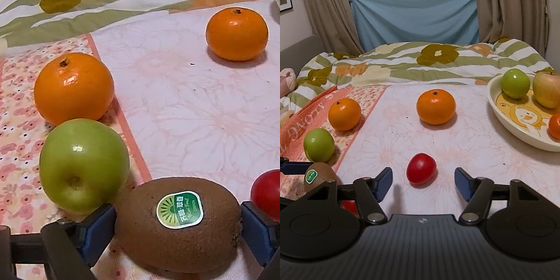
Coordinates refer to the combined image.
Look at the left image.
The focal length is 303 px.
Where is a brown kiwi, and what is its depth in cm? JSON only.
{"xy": [178, 224], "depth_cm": 12.8}
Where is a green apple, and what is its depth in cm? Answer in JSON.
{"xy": [84, 165], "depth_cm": 14.9}
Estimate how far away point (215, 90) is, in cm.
24.8
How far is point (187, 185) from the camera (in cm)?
14.1
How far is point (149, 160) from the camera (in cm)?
20.3
